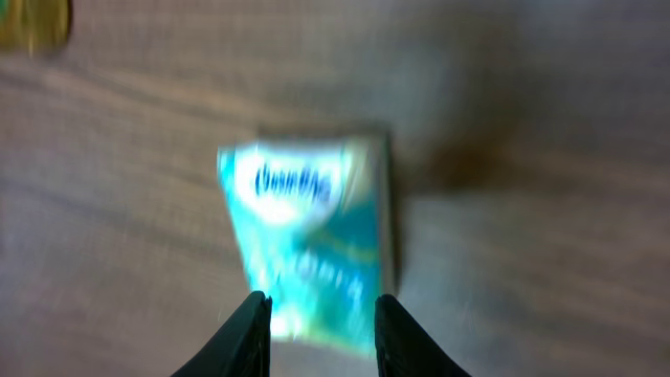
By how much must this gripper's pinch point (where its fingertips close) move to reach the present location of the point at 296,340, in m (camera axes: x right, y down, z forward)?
(-0.017, 0.040, 0.070)

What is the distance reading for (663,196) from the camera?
9.4cm

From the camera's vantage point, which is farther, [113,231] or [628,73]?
[113,231]

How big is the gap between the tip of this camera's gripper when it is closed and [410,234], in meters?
0.044

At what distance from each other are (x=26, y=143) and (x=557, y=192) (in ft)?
0.803

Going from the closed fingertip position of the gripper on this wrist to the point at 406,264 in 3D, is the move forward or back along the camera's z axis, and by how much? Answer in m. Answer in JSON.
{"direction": "forward", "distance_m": 0.034}

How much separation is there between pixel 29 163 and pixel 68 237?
1.79 inches

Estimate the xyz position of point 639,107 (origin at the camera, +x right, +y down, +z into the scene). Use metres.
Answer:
(0.080, -0.021, 0.088)

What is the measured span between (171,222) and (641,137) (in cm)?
18.0

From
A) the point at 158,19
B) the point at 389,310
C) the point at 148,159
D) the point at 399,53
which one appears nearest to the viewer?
the point at 389,310

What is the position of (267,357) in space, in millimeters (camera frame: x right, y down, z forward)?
(-18, 47, 94)

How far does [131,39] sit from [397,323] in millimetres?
141

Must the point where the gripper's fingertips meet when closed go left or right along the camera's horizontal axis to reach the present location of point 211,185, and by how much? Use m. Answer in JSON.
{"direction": "left", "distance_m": 0.052}

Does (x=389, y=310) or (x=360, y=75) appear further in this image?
(x=360, y=75)

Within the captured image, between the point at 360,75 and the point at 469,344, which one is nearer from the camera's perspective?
the point at 360,75

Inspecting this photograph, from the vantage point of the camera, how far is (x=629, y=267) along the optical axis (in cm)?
10.3

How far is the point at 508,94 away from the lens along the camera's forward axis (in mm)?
97

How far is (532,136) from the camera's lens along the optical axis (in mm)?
99

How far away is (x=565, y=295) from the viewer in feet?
0.370

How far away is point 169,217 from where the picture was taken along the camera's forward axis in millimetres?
163

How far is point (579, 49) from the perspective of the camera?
88 mm

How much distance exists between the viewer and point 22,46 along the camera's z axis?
0.495 feet

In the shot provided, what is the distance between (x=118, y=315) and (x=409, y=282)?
188mm

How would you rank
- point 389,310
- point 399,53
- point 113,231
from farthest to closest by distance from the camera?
point 113,231, point 399,53, point 389,310

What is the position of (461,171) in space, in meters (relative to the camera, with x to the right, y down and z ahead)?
(0.042, -0.005, 0.110)

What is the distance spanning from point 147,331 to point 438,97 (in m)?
0.213

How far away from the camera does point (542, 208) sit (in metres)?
0.105
